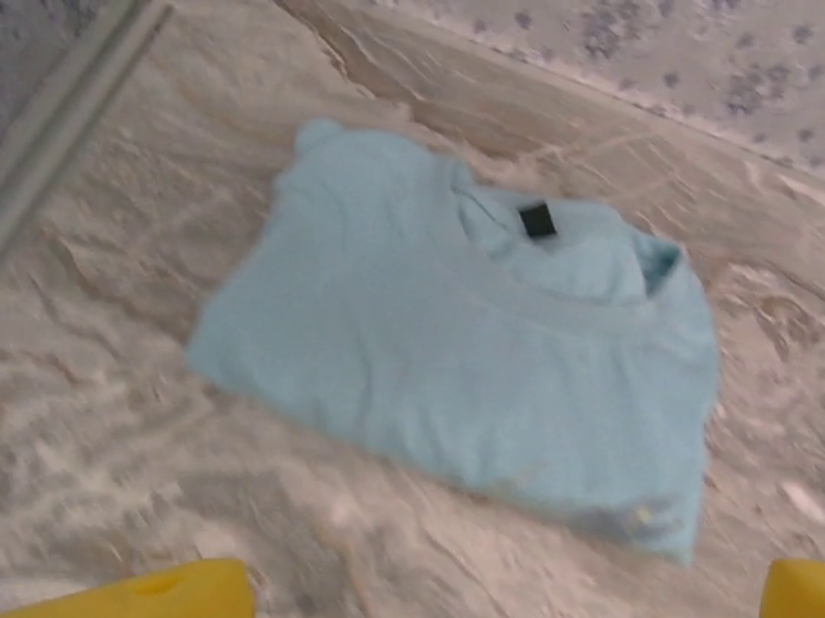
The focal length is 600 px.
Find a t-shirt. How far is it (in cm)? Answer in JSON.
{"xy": [476, 367], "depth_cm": 27.8}
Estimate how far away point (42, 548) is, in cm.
23.8
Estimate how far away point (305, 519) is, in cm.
26.9
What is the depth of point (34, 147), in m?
0.301
